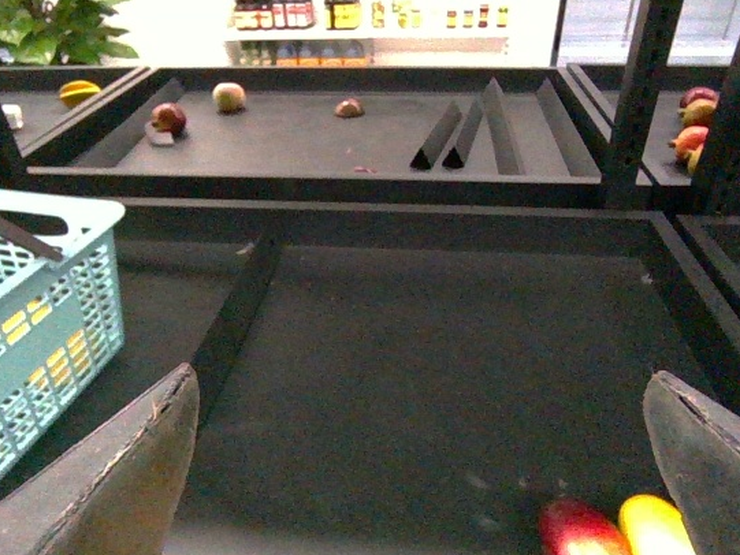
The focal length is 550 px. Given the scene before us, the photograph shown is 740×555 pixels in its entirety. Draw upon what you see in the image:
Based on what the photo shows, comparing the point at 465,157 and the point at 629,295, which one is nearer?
the point at 629,295

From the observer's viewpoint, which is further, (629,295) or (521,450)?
(629,295)

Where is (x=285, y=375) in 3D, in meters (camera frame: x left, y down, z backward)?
(0.101, 0.117, -0.656)

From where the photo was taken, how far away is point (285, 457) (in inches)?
22.09

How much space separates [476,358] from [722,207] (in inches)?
18.94

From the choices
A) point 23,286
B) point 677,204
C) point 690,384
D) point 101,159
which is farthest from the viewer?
point 101,159

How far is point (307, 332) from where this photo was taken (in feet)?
2.36

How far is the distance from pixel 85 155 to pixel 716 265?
1217 mm

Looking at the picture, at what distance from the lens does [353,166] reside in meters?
1.15

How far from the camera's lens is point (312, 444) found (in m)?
0.57

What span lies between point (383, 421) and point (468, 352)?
153 mm

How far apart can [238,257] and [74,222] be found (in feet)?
0.97

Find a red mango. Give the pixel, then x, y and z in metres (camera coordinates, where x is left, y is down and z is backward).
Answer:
[582, 542], at (-0.168, 0.210, -0.430)

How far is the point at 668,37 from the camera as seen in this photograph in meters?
0.70

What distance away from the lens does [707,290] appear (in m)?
0.67

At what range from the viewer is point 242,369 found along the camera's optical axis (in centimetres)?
66.4

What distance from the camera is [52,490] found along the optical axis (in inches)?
2.71

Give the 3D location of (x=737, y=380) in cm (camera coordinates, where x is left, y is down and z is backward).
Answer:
(-39.9, 11.2, -58.2)
